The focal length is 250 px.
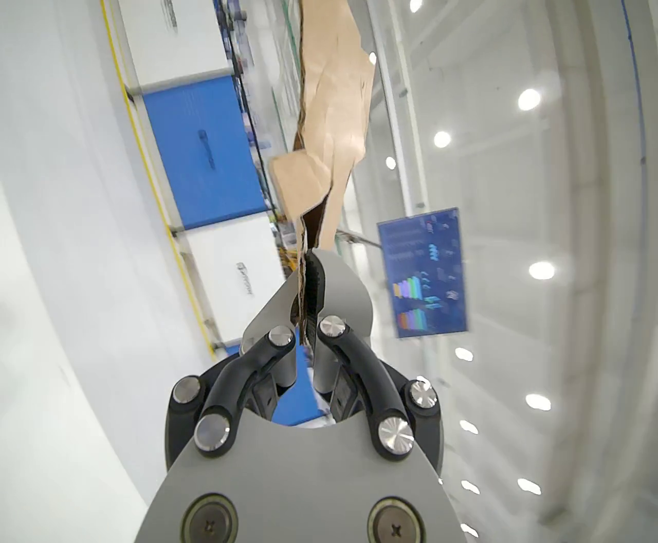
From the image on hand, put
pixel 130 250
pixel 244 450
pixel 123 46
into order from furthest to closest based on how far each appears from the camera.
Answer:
pixel 123 46, pixel 130 250, pixel 244 450

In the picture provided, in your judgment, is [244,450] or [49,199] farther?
[49,199]

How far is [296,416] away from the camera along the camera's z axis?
3.182m

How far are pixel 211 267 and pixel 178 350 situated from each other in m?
1.025

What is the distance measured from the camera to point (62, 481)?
28.4 cm

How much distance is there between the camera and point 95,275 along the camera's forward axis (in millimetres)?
1378

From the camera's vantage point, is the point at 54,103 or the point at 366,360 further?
the point at 54,103

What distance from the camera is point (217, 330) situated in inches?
116.94

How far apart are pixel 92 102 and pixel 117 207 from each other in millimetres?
795

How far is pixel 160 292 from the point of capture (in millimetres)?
2002

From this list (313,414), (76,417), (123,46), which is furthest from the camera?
(313,414)

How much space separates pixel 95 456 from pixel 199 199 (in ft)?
8.752

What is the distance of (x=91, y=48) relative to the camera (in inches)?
68.61

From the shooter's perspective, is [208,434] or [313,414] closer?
[208,434]

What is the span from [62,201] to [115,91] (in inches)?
56.65

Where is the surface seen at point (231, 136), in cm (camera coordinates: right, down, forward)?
(-83.9, -139.0, 255.5)

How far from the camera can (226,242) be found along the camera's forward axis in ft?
9.089

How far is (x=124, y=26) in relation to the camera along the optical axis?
2249 mm

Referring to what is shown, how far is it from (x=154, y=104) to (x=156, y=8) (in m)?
0.958

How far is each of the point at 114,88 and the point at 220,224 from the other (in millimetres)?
1454

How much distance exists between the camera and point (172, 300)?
7.056 ft

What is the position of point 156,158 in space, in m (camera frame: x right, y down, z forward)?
(-1.578, -1.129, 2.492)

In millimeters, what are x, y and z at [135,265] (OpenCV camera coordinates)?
(-1257, -28, 1770)
